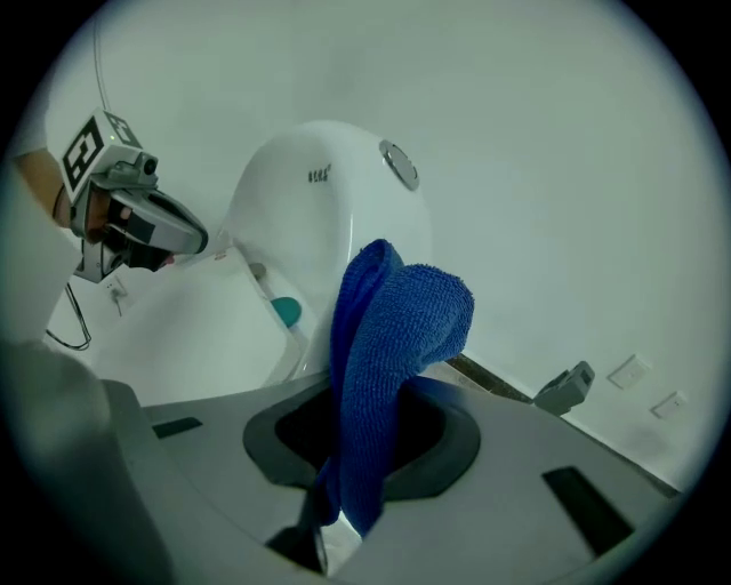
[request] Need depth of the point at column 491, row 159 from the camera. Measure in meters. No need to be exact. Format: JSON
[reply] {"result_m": 0.23}
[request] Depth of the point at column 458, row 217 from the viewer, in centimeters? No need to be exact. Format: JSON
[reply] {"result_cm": 34}
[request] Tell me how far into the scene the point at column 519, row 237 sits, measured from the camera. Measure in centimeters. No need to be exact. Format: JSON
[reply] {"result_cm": 27}
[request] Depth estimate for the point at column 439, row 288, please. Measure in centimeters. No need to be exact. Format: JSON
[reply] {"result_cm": 8}
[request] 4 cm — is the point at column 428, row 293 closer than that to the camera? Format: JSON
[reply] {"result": false}
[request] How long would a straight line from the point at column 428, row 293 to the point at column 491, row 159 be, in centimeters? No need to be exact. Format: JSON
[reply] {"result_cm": 35}
